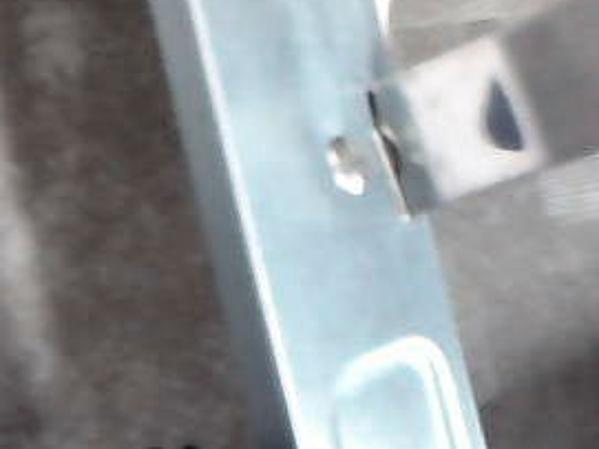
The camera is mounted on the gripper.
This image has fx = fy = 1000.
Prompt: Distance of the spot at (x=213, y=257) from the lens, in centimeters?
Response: About 9.7 cm.

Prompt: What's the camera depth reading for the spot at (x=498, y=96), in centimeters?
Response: It's roughly 10.9 cm from the lens.

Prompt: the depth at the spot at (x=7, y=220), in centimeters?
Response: Roughly 12.8 cm from the viewpoint.

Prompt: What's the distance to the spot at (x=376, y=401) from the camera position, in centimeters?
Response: 10.3 cm.

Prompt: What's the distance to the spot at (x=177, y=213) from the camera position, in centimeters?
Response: 15.1 cm from the camera.

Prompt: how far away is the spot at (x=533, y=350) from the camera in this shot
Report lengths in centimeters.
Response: About 19.9 cm.

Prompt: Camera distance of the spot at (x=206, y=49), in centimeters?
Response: Estimated at 9.3 cm.

